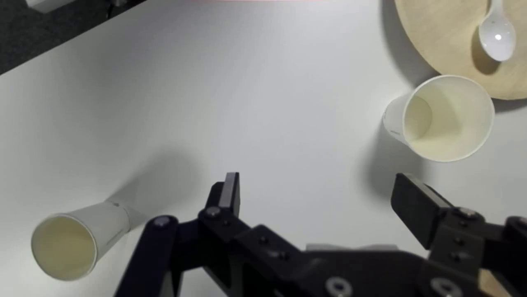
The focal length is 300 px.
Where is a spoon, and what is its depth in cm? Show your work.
Position in the image: (498, 37)
Opposite edges: (479, 39), (511, 24)
Apparent size = √((511 − 479)² + (39 − 24)²) = 35 px
Physical size ≈ 3.8 cm
Distance from the camera = focal length × physical size ÷ apparent size = 300 × 3.8 ÷ 35 = 32.6 cm
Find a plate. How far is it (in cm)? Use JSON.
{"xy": [444, 37], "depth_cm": 34.0}
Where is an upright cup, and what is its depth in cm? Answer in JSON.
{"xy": [449, 119], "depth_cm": 32.5}
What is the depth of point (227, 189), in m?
0.134
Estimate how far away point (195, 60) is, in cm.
36.9
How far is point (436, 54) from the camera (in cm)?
34.0
